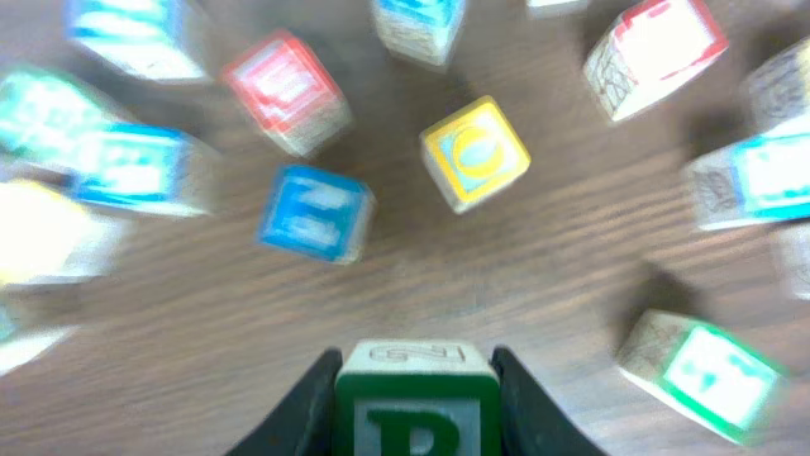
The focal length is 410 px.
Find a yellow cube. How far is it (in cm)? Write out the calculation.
Pixel: (476, 157)
Opposite edges: (451, 116), (497, 192)
Span in pixels = √((497 − 451)² + (192 − 116)²) = 89 px
Physical span ≈ 3.4 cm
Distance = focal length × physical span / span in pixels = 410 × 3.4 / 89 = 15.7 cm
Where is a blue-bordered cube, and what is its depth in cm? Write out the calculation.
Pixel: (322, 203)
Opposite edges: (306, 255), (329, 172)
Span in pixels = √((329 − 306)² + (255 − 172)²) = 86 px
Physical span ≈ 3.2 cm
Distance = focal length × physical span / span in pixels = 410 × 3.2 / 86 = 15.3 cm
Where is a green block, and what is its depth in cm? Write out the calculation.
Pixel: (418, 386)
Opposite edges: (337, 398), (499, 398)
Span in pixels = 499 − 337 = 162 px
Physical span ≈ 2.9 cm
Distance = focal length × physical span / span in pixels = 410 × 2.9 / 162 = 7.3 cm
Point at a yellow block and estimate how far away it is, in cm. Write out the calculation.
Pixel: (43, 221)
Opposite edges: (44, 188), (44, 274)
Span in pixels = 274 − 188 = 86 px
Physical span ≈ 3.3 cm
Distance = focal length × physical span / span in pixels = 410 × 3.3 / 86 = 15.7 cm
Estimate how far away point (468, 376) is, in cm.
7.3
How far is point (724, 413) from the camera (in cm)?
14.3
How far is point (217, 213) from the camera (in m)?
0.18
